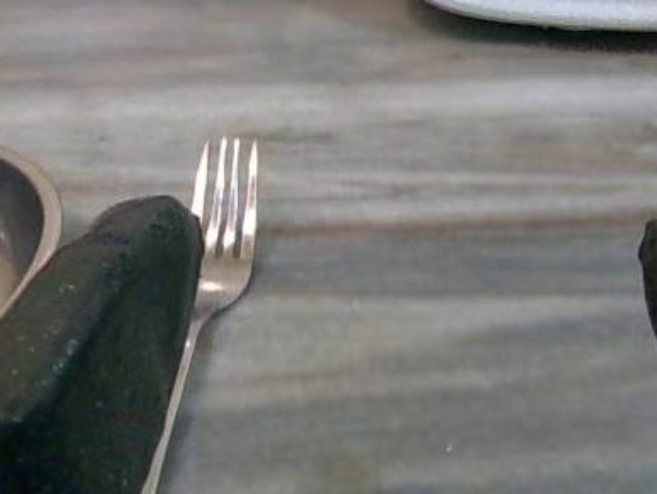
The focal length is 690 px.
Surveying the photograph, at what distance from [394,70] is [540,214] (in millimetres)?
147

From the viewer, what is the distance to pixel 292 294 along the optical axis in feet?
0.724

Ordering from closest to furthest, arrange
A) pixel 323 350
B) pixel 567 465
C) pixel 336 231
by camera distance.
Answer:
pixel 567 465 < pixel 323 350 < pixel 336 231

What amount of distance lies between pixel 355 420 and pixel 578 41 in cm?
30.3

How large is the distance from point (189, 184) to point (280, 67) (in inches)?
4.96

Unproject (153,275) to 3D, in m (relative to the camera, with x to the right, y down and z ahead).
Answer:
(-0.021, 0.003, 0.083)

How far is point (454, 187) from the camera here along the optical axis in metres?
0.268

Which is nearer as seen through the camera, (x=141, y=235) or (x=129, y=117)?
(x=141, y=235)

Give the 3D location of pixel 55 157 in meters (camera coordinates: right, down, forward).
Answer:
(-0.116, -0.039, 0.297)

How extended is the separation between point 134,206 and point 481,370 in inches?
4.99

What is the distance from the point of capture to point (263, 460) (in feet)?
0.566

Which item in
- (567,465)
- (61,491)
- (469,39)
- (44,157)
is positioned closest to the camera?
(61,491)

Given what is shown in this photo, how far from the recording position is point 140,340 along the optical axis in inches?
3.09

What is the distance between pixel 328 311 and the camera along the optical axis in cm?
21.4

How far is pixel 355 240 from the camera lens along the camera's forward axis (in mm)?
243

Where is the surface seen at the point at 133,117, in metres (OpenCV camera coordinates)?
(-0.092, -0.061, 0.326)

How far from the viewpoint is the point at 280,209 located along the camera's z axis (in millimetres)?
260

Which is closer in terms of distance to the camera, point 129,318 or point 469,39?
point 129,318

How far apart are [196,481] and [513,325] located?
0.329 ft

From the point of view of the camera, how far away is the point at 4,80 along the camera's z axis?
366mm

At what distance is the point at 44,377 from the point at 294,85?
0.305 meters

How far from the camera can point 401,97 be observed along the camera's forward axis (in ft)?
1.106

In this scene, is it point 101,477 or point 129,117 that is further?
point 129,117
